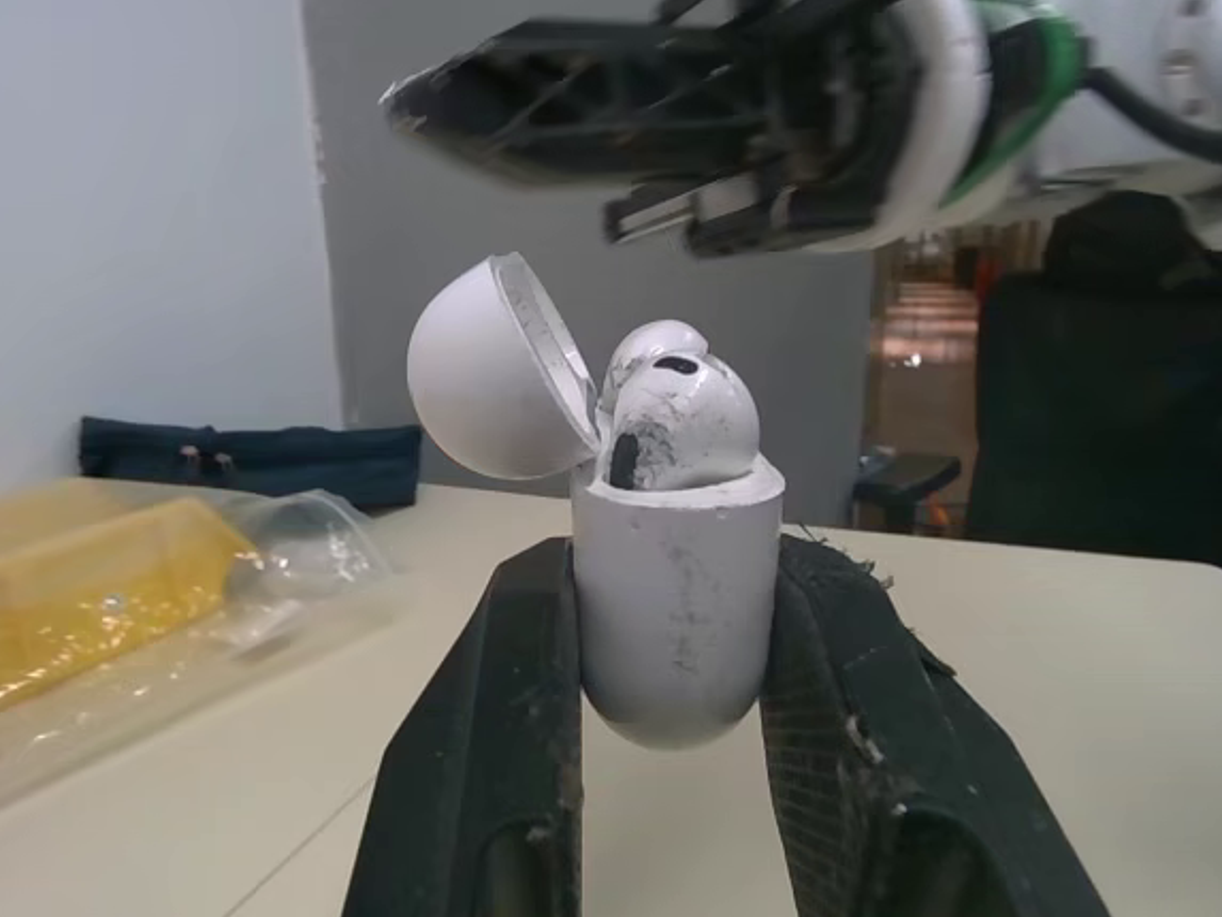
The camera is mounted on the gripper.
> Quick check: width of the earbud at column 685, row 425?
0.013 m
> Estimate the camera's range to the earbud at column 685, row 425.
0.074 m
